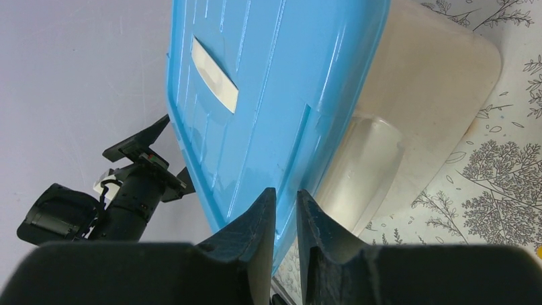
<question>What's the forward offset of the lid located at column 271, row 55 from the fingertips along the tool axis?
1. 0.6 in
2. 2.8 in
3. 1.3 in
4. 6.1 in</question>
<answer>2. 2.8 in</answer>
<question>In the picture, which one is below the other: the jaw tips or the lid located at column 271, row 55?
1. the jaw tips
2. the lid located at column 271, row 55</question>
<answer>1. the jaw tips</answer>
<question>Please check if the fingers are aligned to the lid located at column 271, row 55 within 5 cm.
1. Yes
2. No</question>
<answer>1. Yes</answer>
